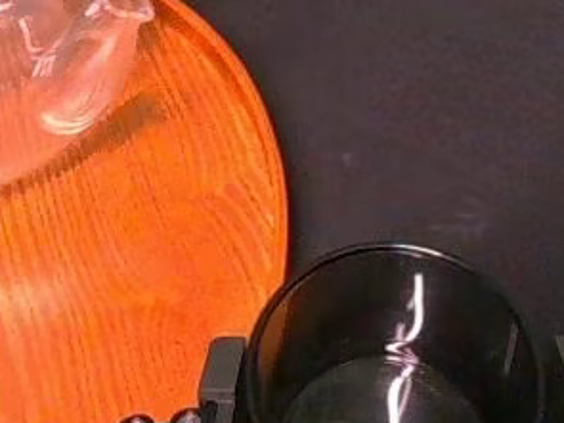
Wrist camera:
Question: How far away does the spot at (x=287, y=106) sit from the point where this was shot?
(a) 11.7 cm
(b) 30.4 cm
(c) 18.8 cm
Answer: b

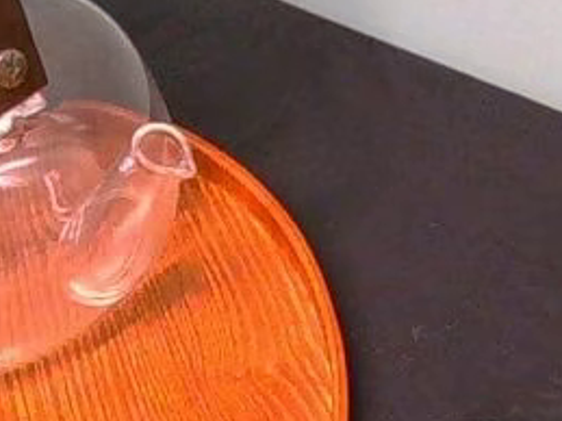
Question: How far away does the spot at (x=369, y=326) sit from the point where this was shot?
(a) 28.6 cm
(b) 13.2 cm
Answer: a

